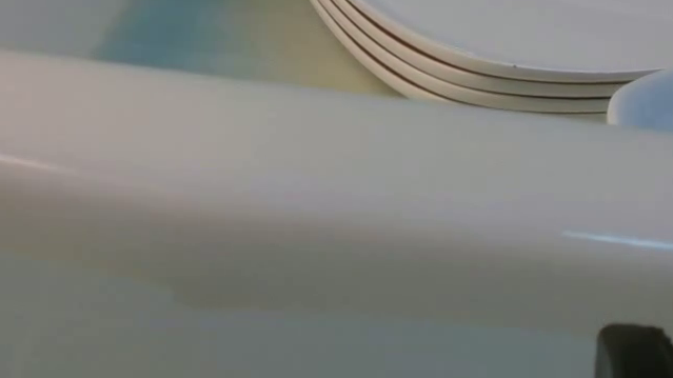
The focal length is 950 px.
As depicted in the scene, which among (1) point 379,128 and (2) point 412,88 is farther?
(2) point 412,88

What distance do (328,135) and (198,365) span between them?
0.192ft

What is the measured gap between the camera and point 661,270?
0.135 meters

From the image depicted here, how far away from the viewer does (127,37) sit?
0.421m

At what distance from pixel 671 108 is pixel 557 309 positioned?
0.533 ft

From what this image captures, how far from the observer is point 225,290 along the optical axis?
0.151 m

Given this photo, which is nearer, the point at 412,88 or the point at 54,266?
the point at 54,266

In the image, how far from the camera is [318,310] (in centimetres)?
15.5

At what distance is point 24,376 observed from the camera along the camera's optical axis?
19.3cm

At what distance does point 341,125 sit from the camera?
14.7 cm

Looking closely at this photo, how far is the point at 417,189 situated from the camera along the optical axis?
13.9 centimetres

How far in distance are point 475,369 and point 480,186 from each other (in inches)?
1.55

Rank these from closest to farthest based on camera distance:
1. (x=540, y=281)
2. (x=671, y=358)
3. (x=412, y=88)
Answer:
(x=671, y=358) < (x=540, y=281) < (x=412, y=88)

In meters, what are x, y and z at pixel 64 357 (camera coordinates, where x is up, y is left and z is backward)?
(-0.031, 0.050, -0.183)

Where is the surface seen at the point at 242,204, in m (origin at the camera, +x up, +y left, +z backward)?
(-0.002, 0.013, -0.139)

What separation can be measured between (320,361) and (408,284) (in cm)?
3.4

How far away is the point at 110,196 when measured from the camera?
0.136 m

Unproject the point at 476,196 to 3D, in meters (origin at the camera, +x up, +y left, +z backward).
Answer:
(-0.001, -0.021, -0.139)

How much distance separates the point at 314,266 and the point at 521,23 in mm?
261

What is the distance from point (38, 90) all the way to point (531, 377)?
0.093 meters

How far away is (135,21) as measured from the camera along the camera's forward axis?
0.435m

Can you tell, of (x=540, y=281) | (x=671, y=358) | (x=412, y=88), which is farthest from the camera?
(x=412, y=88)
